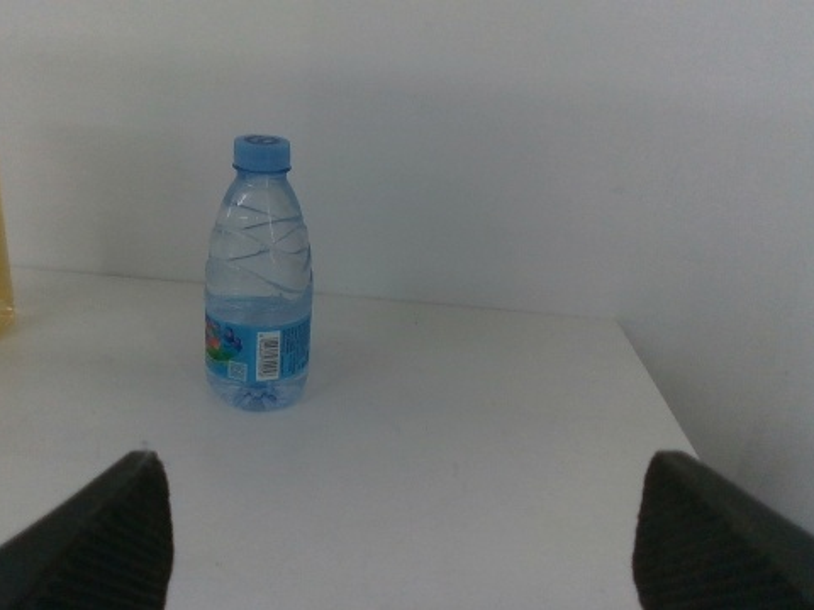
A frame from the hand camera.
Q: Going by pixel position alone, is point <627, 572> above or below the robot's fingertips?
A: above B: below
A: B
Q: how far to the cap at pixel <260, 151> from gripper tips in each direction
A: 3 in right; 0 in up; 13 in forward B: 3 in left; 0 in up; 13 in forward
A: B
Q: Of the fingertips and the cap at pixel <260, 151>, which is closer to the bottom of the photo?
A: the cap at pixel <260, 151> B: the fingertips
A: B
